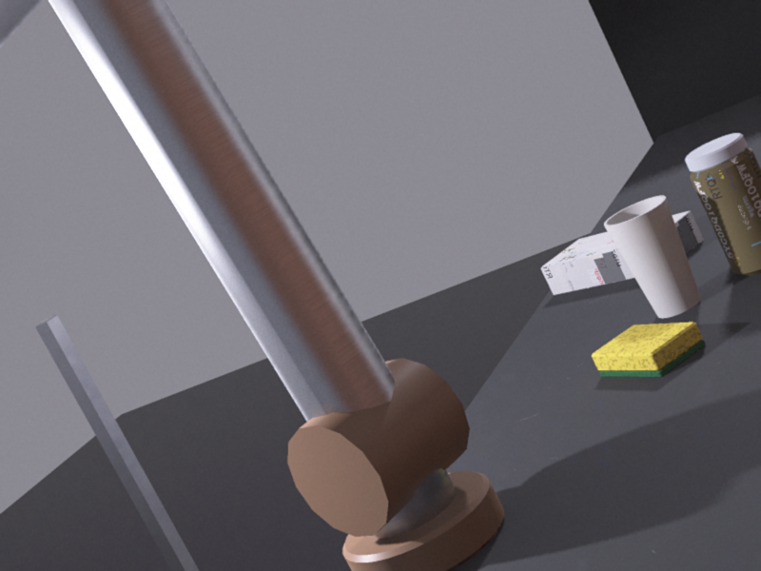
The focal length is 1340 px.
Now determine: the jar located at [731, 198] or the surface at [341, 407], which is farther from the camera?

The jar located at [731, 198] is further.

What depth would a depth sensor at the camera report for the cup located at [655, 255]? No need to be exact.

1.3 m from the camera.

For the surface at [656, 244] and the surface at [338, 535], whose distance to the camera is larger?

It's the surface at [338, 535].

